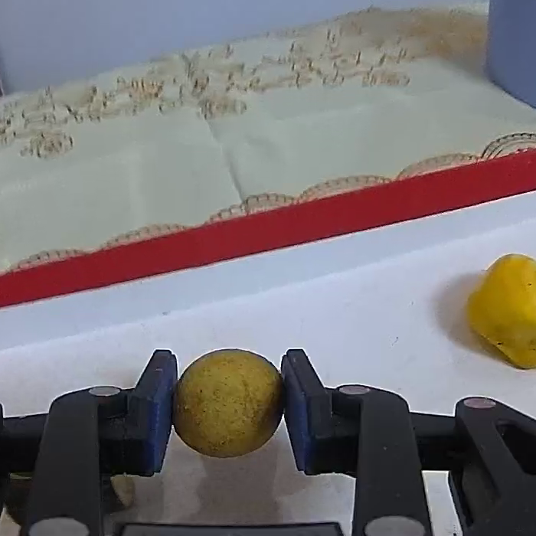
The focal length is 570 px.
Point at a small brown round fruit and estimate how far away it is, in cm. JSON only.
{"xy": [228, 403], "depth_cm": 12.8}
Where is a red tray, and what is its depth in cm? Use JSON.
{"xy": [386, 207], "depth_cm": 23.1}
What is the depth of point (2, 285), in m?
0.22
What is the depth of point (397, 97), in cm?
37.4
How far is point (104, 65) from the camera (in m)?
1.14
